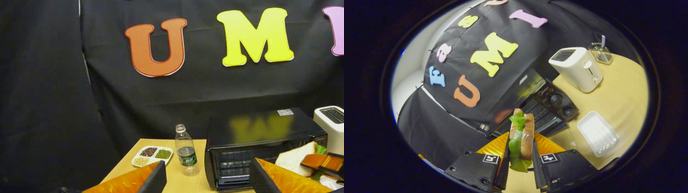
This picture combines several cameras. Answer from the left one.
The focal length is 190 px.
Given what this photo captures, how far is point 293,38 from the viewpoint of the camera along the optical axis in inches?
25.59

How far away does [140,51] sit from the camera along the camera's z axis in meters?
0.82

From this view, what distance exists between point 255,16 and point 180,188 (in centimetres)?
82.8

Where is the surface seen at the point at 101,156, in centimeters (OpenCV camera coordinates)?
(-40.6, 37.9, 91.6)

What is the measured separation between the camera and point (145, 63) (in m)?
0.83

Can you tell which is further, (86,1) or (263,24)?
(86,1)

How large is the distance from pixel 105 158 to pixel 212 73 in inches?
30.61

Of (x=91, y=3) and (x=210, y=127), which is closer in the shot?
(x=210, y=127)

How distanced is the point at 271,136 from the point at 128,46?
751 mm

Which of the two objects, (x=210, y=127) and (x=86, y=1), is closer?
(x=210, y=127)

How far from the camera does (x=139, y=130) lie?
3.142 feet

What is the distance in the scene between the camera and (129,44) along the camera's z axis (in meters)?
0.83

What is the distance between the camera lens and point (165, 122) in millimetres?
884

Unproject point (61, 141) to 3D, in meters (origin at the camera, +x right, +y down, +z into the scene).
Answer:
(-0.539, 0.241, 0.727)

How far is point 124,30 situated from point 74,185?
0.93 meters

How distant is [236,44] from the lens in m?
0.72

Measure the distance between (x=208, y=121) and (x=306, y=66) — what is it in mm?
546

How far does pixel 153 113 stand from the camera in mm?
886

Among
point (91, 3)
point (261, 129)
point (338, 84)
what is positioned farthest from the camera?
point (91, 3)

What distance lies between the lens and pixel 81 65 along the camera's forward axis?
2.749 ft

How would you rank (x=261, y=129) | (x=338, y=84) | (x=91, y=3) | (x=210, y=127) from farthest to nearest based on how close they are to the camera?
(x=91, y=3) > (x=338, y=84) > (x=210, y=127) > (x=261, y=129)

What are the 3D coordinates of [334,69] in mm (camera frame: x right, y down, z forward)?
(750, -135, 594)

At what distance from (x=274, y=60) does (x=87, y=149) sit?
103.8 centimetres
